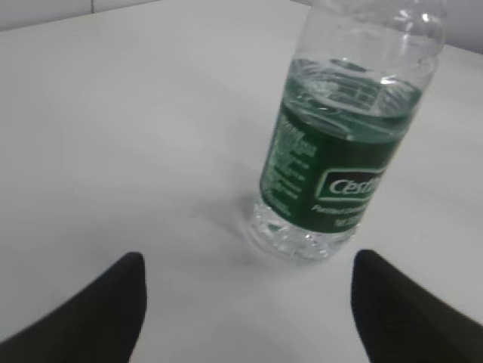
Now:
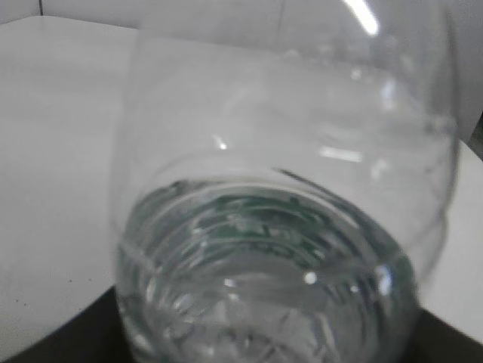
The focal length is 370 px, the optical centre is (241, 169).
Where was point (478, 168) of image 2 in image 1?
out of view
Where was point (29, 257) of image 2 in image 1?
[235, 117]
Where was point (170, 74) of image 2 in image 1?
[325, 40]
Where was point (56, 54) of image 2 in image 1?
[245, 17]
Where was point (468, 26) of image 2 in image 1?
out of view
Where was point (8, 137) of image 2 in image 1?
[220, 61]
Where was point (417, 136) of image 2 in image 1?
out of view
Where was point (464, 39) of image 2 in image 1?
out of view
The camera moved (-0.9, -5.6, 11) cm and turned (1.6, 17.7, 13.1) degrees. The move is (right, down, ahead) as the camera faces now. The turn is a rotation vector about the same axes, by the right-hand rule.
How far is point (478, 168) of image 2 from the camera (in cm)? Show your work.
Same point in image 1: out of view, so can't triangulate
Depth by eye ~ 27.3 cm
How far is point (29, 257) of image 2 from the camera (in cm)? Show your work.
Same point in image 1: (235, 117)
Lens distortion: small
Corrected for the turn = (235, 117) rotated by (-1.6, -17.7, -13.1) degrees = (106, 141)
Disparity in y = 141 - 257 = -116 px
Pixels from centre = 141 - 169 = -28 px
Depth = (focal length * move down - pixels from centre * move ahead) / disparity = (370 * (-5.6) - (-28) * 11) / (-116) = (-2072 - (-308)) / (-116) = -1764 / (-116) = 15.2 cm
